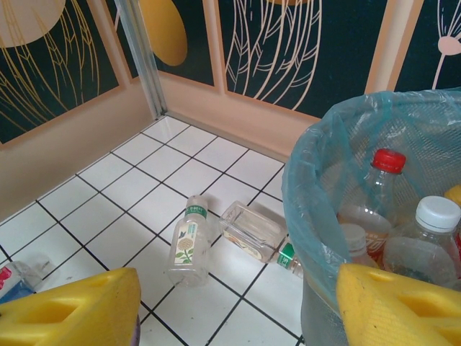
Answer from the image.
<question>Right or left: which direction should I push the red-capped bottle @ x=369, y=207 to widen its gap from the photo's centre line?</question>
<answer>right</answer>
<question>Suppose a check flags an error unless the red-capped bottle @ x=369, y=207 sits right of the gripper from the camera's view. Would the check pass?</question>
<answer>yes</answer>
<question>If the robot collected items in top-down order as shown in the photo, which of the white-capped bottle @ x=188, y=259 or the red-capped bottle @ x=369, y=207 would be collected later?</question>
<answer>the white-capped bottle</answer>
